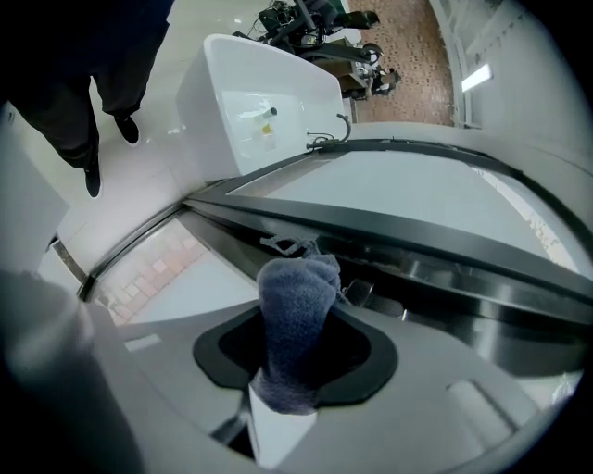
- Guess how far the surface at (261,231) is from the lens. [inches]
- ~10.6 inches
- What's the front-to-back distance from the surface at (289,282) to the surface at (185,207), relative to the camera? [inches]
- ~22.0 inches
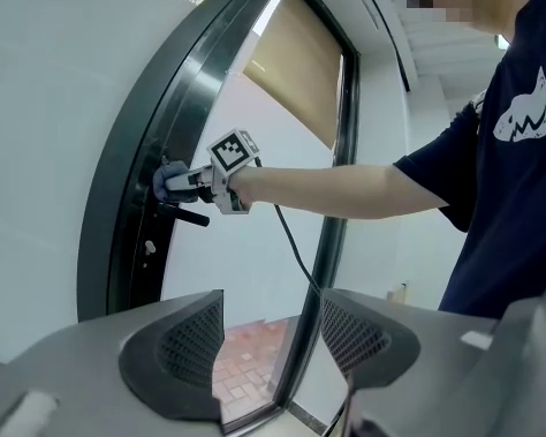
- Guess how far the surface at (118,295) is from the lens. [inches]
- ~10.8 inches
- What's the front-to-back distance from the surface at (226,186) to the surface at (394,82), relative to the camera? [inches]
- ~17.7 inches
